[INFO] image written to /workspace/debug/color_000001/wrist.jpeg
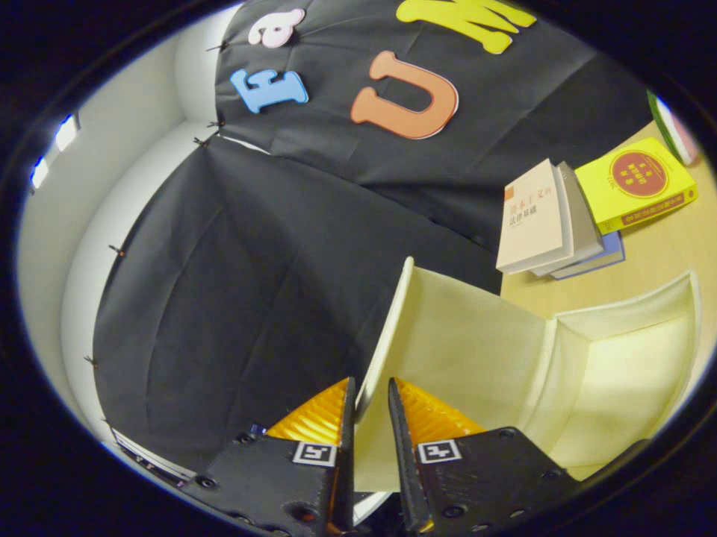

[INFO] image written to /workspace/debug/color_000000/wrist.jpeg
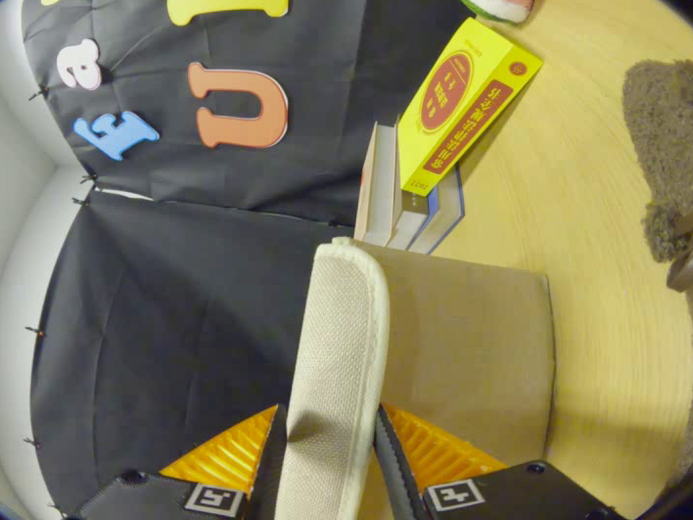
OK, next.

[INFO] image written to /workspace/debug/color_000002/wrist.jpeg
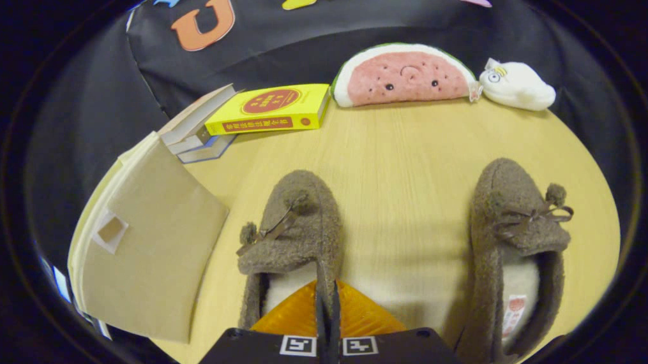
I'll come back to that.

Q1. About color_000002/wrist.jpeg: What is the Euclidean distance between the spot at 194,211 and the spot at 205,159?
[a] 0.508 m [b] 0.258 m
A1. [b] 0.258 m

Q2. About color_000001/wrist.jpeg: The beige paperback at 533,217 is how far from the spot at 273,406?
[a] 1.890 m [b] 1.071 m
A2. [b] 1.071 m

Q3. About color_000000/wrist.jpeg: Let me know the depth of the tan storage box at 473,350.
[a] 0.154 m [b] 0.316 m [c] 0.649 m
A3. [a] 0.154 m

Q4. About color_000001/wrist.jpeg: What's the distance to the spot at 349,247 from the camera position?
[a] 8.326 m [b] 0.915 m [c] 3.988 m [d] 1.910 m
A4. [b] 0.915 m

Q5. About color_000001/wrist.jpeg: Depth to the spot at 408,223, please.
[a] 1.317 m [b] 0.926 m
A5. [b] 0.926 m

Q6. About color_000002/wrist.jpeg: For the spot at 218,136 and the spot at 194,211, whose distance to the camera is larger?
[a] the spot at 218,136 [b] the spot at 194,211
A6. [a] the spot at 218,136

